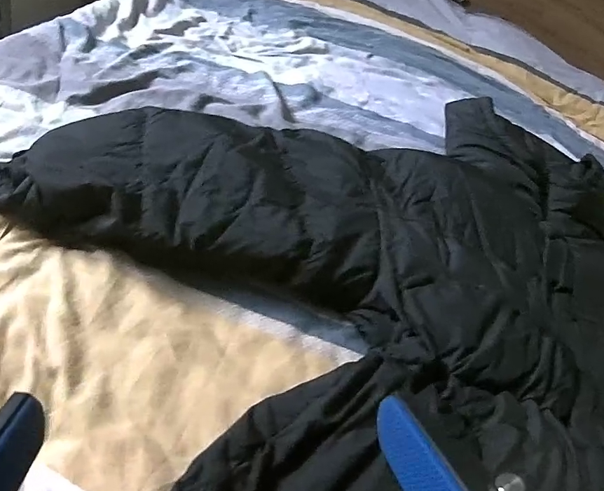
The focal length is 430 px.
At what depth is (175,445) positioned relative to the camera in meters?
0.238

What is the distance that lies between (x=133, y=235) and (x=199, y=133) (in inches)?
5.38

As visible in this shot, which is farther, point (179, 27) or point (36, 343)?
point (179, 27)

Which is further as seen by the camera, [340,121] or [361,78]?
[361,78]

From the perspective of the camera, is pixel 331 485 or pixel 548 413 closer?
pixel 331 485

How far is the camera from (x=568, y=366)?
32.6 centimetres

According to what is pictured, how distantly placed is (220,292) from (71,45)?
0.570 m

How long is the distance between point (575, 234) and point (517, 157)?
0.135 meters

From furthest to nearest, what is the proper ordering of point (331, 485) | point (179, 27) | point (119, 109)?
point (179, 27) → point (119, 109) → point (331, 485)

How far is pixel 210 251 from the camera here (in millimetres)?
328

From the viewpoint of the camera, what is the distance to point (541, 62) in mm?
1304

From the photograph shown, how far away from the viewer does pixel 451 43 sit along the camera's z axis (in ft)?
4.220

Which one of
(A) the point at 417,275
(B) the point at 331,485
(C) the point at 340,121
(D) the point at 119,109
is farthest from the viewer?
(C) the point at 340,121

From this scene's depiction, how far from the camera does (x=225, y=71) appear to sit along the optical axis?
2.182ft

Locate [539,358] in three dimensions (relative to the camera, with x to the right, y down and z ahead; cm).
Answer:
(20.4, 8.8, 31.5)

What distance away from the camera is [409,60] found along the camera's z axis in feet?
3.243

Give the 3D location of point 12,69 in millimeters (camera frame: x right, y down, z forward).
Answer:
(-418, -280, 505)

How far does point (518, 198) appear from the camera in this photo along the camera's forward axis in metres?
0.518

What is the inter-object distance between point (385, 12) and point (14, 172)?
4.447 feet

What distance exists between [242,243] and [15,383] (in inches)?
7.89

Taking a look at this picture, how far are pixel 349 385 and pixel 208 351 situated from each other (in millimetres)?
107

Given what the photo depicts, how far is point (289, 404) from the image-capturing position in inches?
9.70

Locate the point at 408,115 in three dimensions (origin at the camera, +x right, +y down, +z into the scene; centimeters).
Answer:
(19.3, -22.6, 72.3)
